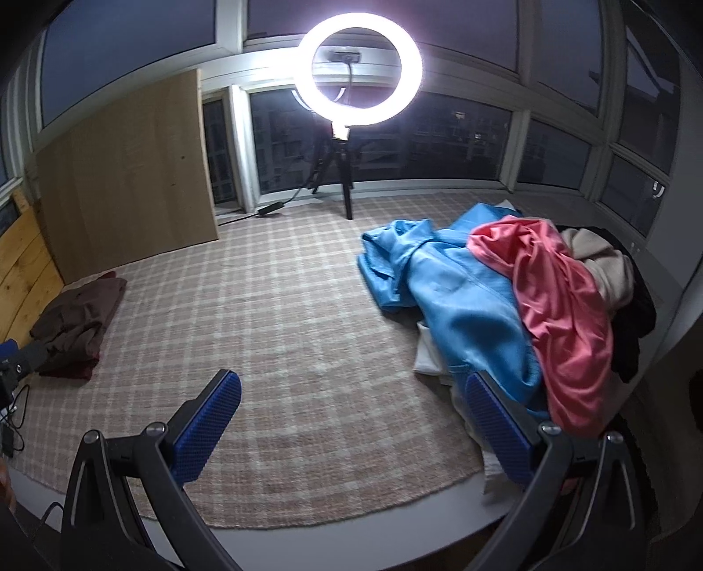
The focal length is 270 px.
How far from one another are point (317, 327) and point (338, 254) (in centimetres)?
17.7

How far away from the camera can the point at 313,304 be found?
406mm

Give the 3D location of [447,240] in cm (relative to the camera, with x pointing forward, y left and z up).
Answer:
(41.8, -15.6, 8.2)

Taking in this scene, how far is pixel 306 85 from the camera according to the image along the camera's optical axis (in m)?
0.436

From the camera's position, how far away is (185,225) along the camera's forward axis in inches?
20.01

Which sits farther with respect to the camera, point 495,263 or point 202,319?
point 202,319

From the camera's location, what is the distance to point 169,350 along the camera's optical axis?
0.329 m

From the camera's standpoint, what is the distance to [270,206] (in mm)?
610

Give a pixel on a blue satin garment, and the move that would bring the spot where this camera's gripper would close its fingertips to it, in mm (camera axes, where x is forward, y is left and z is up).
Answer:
(462, 303), offset (156, -121, 21)

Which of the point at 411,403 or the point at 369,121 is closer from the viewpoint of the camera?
the point at 411,403

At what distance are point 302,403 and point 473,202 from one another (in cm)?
73.1

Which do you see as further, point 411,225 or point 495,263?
point 411,225

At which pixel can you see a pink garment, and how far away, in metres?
(558, 308), 0.250 metres

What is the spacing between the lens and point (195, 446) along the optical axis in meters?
0.064

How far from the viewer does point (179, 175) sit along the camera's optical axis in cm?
45.1

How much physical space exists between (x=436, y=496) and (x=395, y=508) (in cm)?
4.5

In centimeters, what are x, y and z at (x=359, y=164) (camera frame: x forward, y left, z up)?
(71.2, -1.9, 35.9)

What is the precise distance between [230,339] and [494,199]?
853 millimetres

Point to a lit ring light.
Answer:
(358,68)

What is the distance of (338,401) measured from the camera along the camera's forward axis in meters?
0.292
